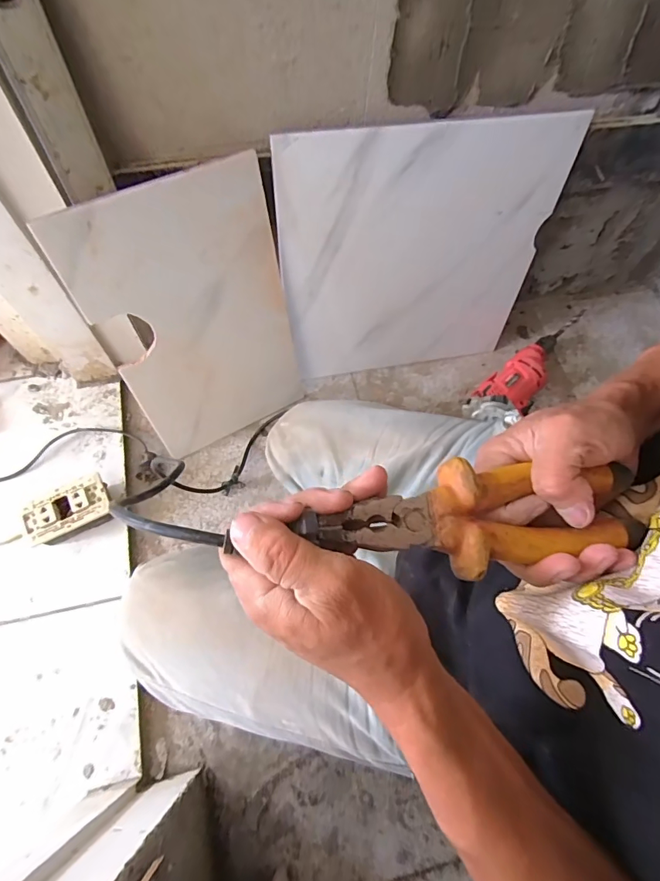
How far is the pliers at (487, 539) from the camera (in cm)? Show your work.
Edges: (320, 529), (629, 529)
Physical size across the line of sight ≈ 17.6 cm
Size in the image = 629 - 320 = 309 px
Focal length ≈ 450 px
Depth = focal length · physical size / size in the image = 450 · 17.6 / 309 = 25.6 cm
